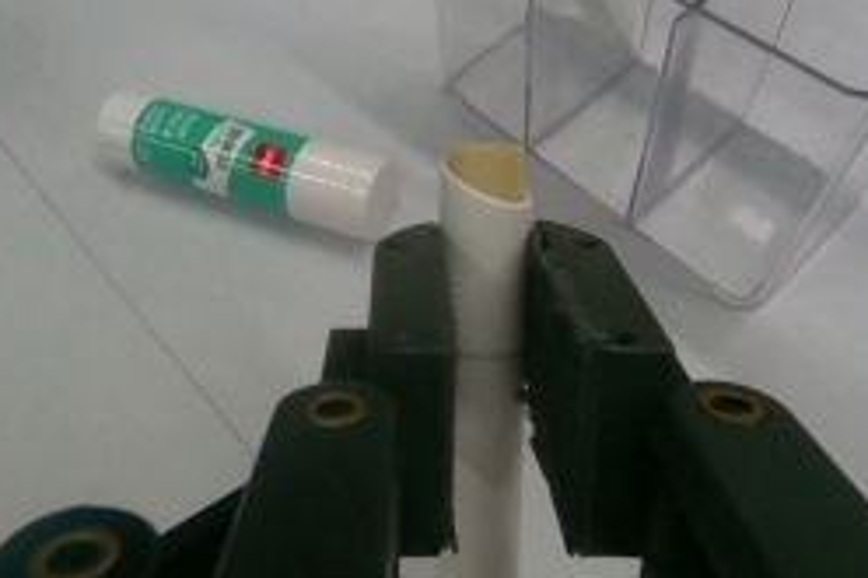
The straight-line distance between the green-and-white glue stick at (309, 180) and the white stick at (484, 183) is 12.6 cm.
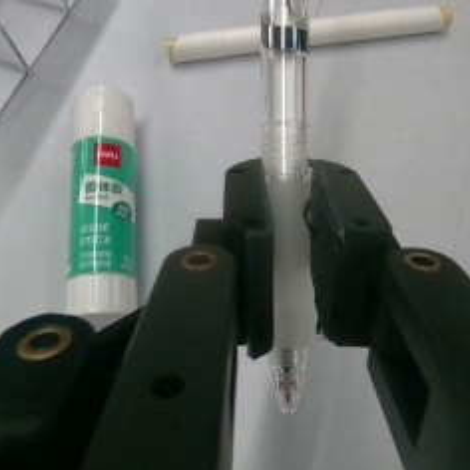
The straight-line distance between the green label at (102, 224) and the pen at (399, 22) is 17.5 cm.
